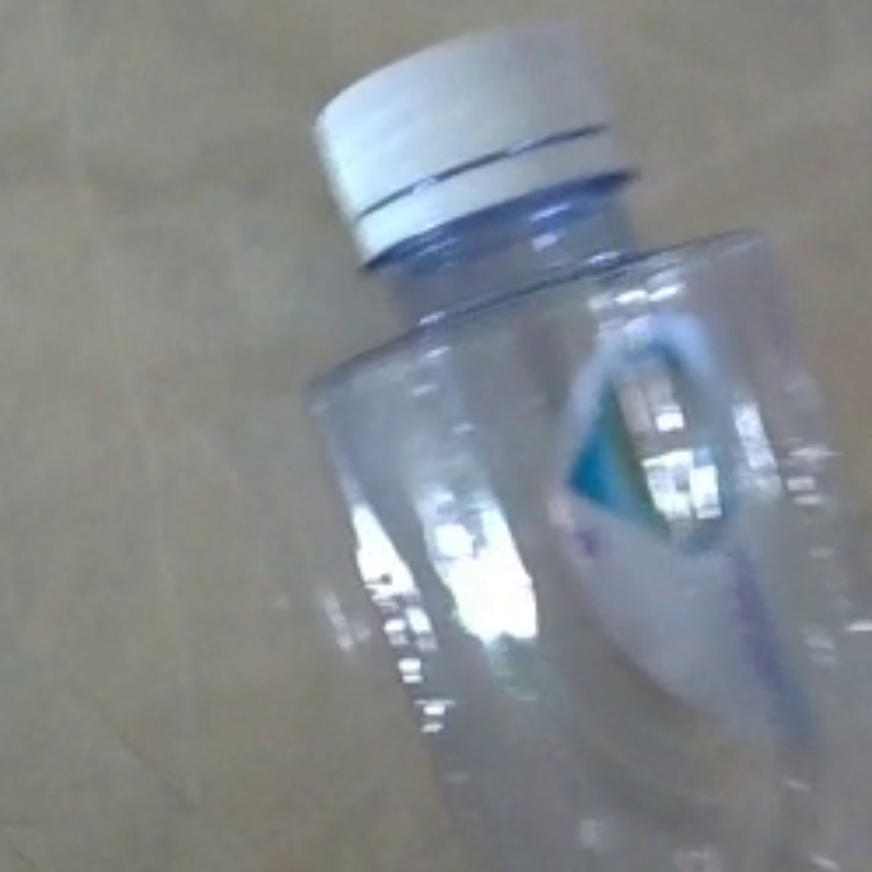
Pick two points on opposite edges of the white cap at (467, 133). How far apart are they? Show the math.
Real span: about 1.7 cm
Endpoints: (440, 48), (490, 204)
Span in pixels = sqrt((490 - 440)^2 + (204 - 48)^2) = 164 px
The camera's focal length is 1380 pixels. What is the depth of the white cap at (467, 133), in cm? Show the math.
Depth = focal length * real span / span in pixels = 1380 * 1.7 / 164 = 14.3 cm
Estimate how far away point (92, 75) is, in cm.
16.9
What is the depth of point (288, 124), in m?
0.179
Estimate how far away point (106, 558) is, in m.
0.169
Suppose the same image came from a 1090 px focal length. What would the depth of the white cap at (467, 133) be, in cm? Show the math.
Depth = focal length * real span / span in pixels = 1090 * 1.7 / 164 = 11.3 cm
